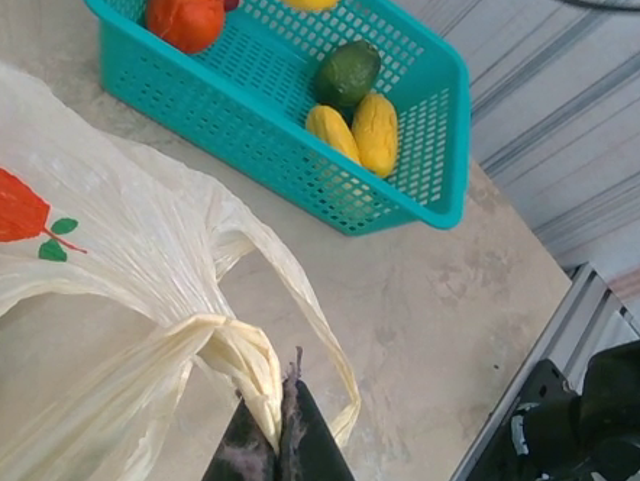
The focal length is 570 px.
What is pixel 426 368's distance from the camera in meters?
0.536

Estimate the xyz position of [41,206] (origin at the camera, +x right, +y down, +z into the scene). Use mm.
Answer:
(-129, -16, 250)

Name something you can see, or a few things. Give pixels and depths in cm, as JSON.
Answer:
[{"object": "orange fruit", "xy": [186, 9], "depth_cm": 47.5}, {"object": "basket", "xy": [243, 115], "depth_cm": 43.0}]

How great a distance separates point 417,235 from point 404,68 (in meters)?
0.188

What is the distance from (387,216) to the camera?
495 mm

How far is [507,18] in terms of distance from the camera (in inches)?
27.96

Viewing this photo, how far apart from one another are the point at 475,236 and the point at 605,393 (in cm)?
24.0

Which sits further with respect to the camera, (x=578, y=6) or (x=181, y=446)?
(x=578, y=6)

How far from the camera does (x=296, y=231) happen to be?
52.1 centimetres

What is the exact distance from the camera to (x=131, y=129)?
0.465 metres

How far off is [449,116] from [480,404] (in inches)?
11.07

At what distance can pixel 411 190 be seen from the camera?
0.546m

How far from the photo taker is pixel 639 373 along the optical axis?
46.6 cm

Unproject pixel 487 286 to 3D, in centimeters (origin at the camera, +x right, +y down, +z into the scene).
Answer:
(18.3, 4.9, 64.3)

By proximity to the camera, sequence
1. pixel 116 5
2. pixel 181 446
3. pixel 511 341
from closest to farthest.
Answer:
pixel 181 446 < pixel 116 5 < pixel 511 341

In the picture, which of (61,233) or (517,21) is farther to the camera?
(517,21)

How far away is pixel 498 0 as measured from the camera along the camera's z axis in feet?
2.320

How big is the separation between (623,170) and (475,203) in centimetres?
18.3
